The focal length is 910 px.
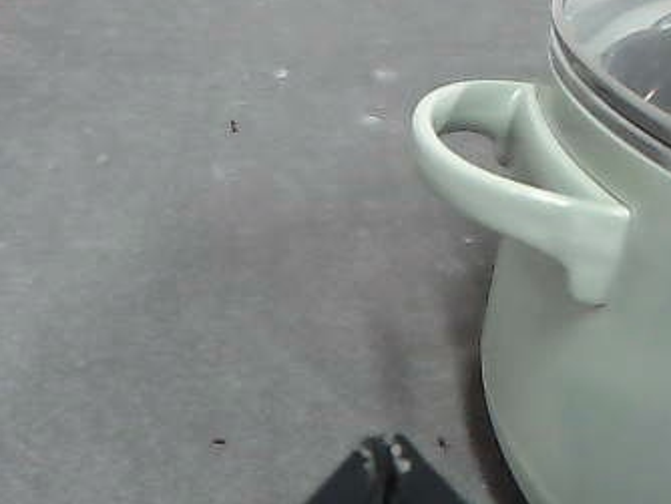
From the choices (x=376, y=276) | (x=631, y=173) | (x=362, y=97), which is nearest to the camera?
(x=631, y=173)

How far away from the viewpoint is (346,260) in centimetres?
40.1

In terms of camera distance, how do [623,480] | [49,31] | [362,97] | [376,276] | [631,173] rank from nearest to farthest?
[631,173] → [623,480] → [376,276] → [362,97] → [49,31]

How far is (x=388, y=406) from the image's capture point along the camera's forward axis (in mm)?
321

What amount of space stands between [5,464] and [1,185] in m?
0.190

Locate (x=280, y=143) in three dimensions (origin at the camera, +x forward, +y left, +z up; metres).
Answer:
(0.497, 0.030, 0.059)

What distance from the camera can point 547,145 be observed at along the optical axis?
219 millimetres

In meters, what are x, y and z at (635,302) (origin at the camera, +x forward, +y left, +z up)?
(0.193, -0.065, -0.011)

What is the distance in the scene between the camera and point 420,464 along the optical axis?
4.53 inches

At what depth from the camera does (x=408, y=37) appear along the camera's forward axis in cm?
65.2

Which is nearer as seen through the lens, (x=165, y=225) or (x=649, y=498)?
(x=649, y=498)

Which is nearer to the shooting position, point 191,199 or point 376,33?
point 191,199

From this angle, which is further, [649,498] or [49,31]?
[49,31]

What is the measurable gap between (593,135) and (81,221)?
0.277 m

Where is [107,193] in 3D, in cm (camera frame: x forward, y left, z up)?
(44.2, 10.8, 2.8)

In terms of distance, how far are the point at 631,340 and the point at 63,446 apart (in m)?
0.190

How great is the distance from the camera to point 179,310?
0.366m

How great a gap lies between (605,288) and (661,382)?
24 millimetres

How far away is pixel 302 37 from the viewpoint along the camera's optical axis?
643 millimetres

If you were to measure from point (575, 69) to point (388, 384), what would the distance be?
151mm

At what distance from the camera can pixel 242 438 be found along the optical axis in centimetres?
30.6

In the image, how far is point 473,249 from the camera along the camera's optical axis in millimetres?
410

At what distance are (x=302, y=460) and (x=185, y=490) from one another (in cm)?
3.8
